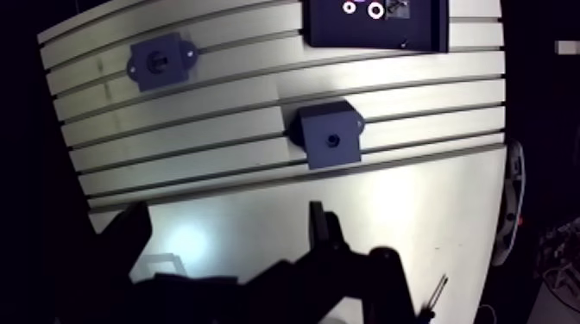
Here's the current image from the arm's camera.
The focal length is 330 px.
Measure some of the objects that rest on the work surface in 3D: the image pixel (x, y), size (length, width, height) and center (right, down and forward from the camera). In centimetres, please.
1. dark blue block: [330, 132], [8.1, 8.0, 6.8], [5.7, -4.4, 47.2] cm
2. dark blue block: [166, 59], [11.5, 7.4, 2.8], [-19.4, -15.0, 45.2] cm

